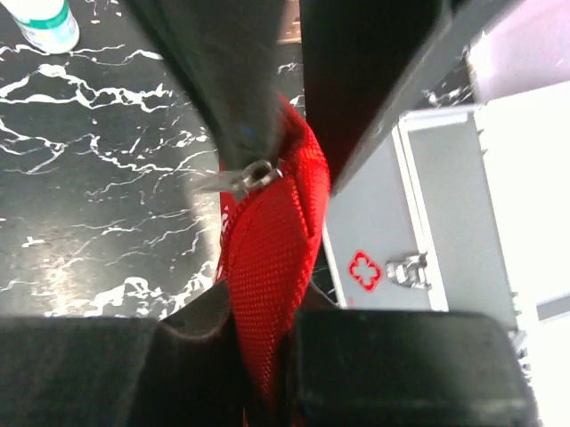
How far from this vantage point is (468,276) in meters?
0.409

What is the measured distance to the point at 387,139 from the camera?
0.894 ft

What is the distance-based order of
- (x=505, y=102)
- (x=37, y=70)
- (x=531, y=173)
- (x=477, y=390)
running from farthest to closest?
(x=531, y=173)
(x=505, y=102)
(x=37, y=70)
(x=477, y=390)

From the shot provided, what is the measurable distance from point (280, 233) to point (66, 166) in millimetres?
338

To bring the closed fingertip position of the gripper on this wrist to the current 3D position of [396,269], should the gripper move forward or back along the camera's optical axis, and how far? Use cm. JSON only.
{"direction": "forward", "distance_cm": 14.2}

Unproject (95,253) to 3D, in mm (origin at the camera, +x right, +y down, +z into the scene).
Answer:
(-182, 36, 334)

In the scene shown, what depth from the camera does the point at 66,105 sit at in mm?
327

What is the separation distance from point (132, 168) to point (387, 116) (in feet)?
1.046

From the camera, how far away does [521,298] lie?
1.218ft

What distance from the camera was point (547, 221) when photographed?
16.26 inches

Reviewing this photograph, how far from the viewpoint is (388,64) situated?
6.8cm

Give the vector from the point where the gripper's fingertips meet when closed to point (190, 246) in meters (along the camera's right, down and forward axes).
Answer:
(-0.091, 0.014, 0.214)

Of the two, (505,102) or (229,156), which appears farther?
(505,102)

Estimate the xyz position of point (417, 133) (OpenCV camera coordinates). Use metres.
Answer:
(0.156, -0.099, 0.415)

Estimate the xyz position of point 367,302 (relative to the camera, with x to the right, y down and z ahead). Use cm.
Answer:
(7.8, 8.2, 33.4)

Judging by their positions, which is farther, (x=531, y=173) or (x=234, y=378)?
(x=531, y=173)

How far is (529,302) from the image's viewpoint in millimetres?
374

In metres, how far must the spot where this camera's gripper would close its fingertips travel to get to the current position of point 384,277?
0.191

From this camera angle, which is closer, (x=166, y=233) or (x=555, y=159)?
(x=166, y=233)

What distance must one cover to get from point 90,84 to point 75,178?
9.2 centimetres

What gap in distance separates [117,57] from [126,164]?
10.6 centimetres

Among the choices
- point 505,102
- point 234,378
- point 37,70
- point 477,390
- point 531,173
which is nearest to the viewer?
point 477,390

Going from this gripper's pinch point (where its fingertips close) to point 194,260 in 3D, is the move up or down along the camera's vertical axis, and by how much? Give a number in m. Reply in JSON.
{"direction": "down", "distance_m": 0.028}

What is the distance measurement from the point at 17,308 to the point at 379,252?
32.8cm

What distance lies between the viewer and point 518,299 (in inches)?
14.65

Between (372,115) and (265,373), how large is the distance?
5.9 cm

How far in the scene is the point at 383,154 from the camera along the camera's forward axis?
0.280 metres
